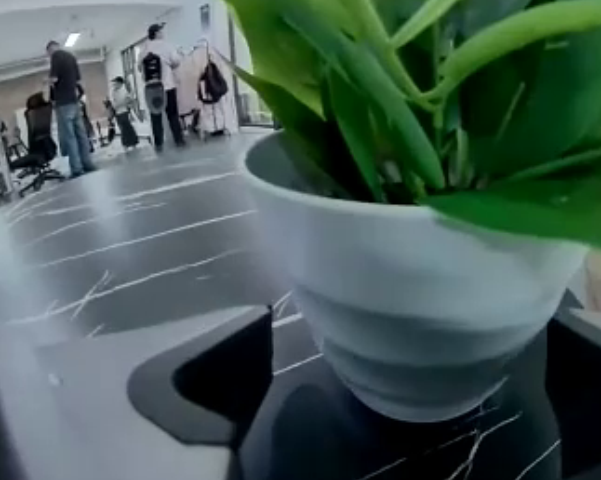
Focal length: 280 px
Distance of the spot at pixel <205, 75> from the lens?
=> 399.9 cm.
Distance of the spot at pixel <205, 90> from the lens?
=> 410.8 cm.
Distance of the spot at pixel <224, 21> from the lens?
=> 380.8 cm.
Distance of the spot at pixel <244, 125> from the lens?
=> 466.5 cm.
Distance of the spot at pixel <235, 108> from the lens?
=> 450.8 cm.
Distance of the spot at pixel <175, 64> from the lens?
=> 402.2 cm.
